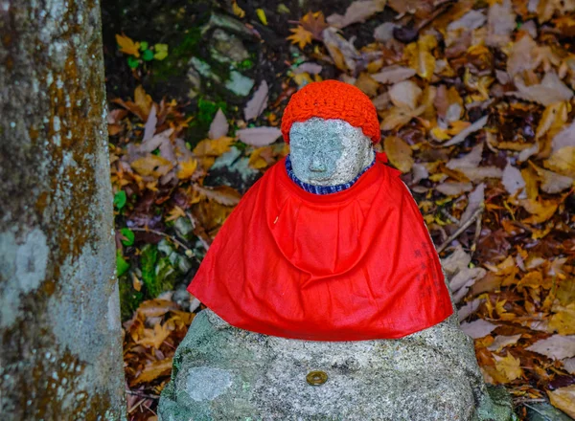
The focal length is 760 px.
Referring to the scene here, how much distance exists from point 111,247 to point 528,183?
8.51 ft

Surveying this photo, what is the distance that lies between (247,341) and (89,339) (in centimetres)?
68

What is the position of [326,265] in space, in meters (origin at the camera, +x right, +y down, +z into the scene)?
(0.12, 0.17, 2.42)

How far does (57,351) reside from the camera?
74.5 inches

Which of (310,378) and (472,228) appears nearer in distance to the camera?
(310,378)

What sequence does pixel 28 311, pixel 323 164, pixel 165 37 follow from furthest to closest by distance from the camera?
pixel 165 37, pixel 323 164, pixel 28 311

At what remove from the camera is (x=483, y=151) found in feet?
13.6

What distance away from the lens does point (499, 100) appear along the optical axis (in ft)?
14.0

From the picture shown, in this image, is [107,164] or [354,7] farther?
[354,7]

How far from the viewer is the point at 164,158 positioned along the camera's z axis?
4078mm

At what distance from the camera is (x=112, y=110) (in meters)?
4.23

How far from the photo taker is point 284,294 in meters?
2.46

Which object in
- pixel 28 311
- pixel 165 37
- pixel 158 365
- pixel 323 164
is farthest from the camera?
pixel 165 37

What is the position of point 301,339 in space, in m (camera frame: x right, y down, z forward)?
(0.05, 0.42, 2.49)

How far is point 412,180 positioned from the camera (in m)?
4.04

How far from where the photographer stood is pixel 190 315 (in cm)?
371

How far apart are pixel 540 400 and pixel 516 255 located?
2.81 ft

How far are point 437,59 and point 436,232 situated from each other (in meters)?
1.10

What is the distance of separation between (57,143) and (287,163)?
2.97 feet

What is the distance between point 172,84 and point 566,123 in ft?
7.06

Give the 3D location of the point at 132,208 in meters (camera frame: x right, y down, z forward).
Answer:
(-0.81, -0.01, 4.00)

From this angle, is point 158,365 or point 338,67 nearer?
point 158,365

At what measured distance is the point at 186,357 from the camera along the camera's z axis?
2588 millimetres
